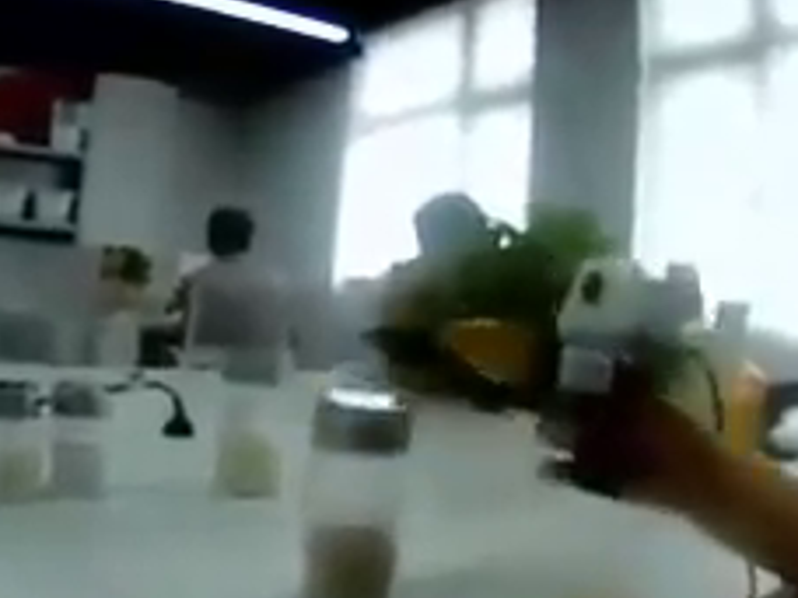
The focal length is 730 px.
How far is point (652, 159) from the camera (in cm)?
287.9
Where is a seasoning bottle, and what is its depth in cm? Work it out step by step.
Position in the image: (358, 428)
Opposite edges: (307, 500), (401, 510)
Size in the image = √((401 − 307)² + (510 − 500)²) = 95 px
True size ≈ 5.0 cm
Distance from the camera = focal length × true size / size in the image = 730 × 5.0 / 95 = 38.4 cm
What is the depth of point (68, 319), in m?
1.645
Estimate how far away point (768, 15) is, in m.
2.388
